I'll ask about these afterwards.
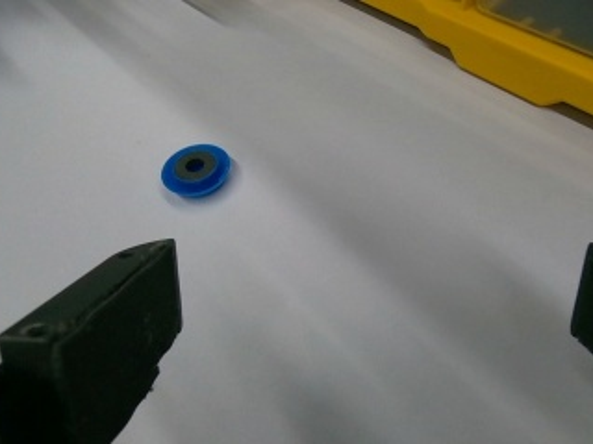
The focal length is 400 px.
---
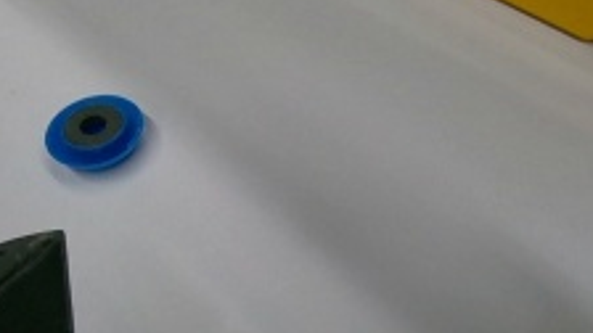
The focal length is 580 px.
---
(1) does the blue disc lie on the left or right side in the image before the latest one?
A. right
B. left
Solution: B
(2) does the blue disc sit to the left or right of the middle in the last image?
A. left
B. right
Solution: A
